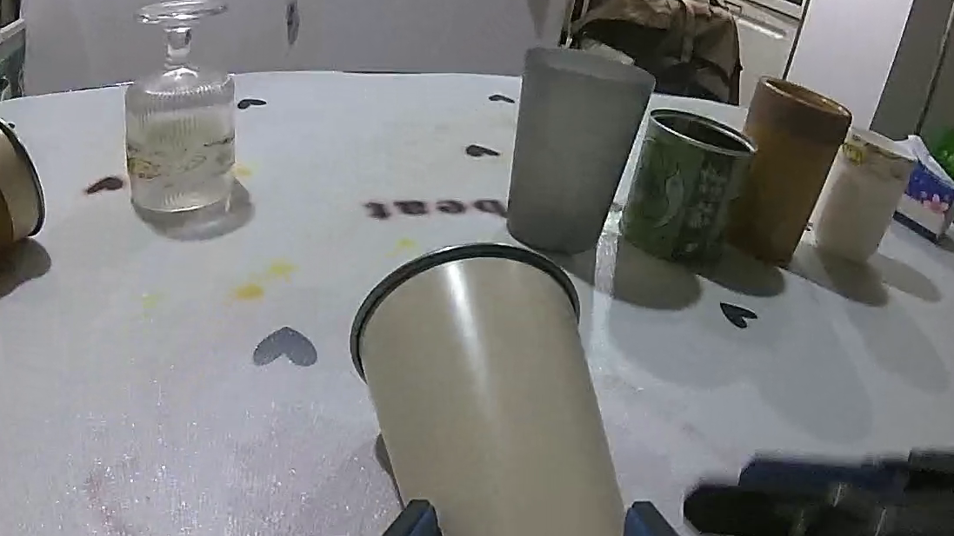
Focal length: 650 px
1. If a spotlight sweeping sideways lit the tall brown cylinder at (x=795, y=129) first and then the brown paper cup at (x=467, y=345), which way was it moving, right or left?
left
2. Interpolating halfway from the tall brown cylinder at (x=795, y=129) toward the brown paper cup, is the new point to the left or right of where you started?
left
3. If the brown paper cup and the frosted grey tumbler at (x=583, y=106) were towed in a line straight toward the camera, would the brown paper cup be in front?
yes
4. If the brown paper cup and the tall brown cylinder at (x=795, y=129) swapped places, would the brown paper cup end up closer to the camera than it is now?
no
5. If the items were listed from top to bottom as they appear in the image, would the brown paper cup come before the tall brown cylinder at (x=795, y=129)?
no
